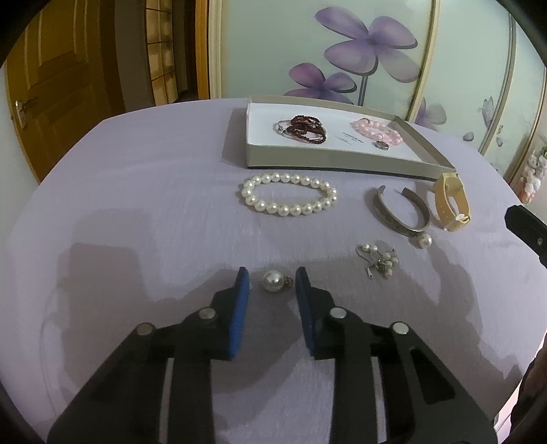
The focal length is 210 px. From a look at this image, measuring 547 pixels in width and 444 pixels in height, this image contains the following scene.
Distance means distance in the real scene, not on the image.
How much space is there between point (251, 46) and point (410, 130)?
56.7 cm

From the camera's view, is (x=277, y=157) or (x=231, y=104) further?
(x=231, y=104)

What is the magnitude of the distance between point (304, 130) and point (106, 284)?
0.288m

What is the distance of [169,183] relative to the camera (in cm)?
18.6

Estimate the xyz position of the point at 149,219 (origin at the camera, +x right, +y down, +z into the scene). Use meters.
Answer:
(-0.103, -0.003, 0.155)

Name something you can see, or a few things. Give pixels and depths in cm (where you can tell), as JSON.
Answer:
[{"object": "white pearl bracelet", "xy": [289, 199]}, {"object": "pink bead bracelet", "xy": [377, 131]}, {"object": "lilac tablecloth", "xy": [136, 211], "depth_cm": 16.0}, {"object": "silver cuff", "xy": [399, 213], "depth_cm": 17.9}, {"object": "single pearl earring", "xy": [273, 280], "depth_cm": 12.2}, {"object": "dark red beads", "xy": [305, 128], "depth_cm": 27.3}]

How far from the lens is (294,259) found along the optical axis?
0.141 m

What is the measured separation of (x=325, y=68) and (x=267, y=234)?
72.6cm

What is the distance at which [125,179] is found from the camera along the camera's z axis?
0.623 feet

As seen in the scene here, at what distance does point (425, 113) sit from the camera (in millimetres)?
706

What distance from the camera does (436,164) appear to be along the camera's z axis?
9.71 inches

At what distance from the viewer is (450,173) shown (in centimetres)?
18.3

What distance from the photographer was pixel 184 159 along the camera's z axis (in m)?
0.214

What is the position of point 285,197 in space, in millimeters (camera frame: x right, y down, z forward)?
(11, -22, 180)

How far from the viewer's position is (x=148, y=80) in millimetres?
1652

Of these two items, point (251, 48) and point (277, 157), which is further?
point (251, 48)

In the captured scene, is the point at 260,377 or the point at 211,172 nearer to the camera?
the point at 260,377

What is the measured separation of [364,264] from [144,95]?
8.430 ft
